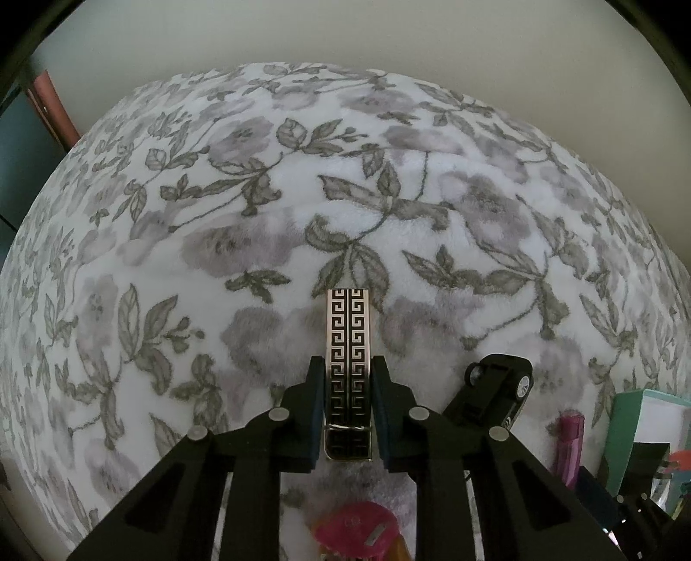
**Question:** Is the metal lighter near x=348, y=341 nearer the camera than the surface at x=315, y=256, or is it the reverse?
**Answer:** metal lighter near x=348, y=341

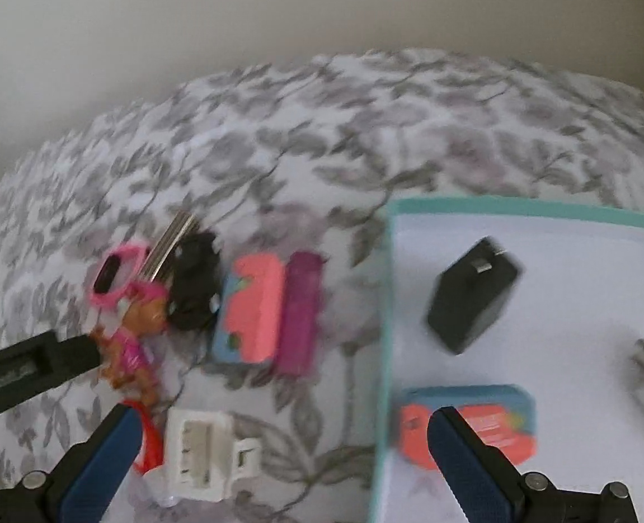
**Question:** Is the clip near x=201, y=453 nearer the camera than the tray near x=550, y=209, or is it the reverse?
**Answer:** clip

